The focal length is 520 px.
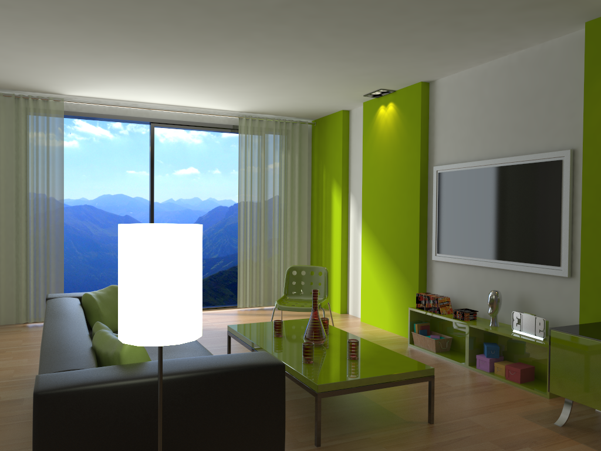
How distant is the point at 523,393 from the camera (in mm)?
3773

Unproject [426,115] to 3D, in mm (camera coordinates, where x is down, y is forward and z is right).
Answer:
(-1111, 5285, 1284)

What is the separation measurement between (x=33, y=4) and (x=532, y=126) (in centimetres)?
372

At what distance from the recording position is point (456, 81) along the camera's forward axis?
4.92 meters

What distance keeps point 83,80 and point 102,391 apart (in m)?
4.20

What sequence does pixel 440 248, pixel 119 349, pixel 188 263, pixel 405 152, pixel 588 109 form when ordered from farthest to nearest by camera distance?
1. pixel 405 152
2. pixel 440 248
3. pixel 588 109
4. pixel 119 349
5. pixel 188 263

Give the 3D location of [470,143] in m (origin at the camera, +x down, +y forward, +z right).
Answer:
(-0.75, 4.76, 1.55)

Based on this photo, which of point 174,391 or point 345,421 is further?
point 345,421

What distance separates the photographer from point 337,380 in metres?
2.95

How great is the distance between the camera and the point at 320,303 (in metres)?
4.92

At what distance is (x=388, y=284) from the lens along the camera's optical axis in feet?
18.9

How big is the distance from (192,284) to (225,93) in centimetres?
441

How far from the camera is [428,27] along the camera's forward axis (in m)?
3.74

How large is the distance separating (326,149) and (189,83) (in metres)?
2.30

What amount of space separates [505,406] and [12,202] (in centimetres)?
534

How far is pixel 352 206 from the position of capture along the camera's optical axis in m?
6.67

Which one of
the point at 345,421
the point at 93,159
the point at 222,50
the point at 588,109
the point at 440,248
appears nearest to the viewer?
the point at 345,421

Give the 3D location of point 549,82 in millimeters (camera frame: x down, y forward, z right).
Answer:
(-1098, 3999, 1910)

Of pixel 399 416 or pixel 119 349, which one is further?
pixel 399 416

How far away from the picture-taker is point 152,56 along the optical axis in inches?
177

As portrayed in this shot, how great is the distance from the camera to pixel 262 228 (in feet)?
23.2

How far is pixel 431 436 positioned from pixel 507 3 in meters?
2.71

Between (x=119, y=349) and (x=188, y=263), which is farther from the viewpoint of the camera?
(x=119, y=349)
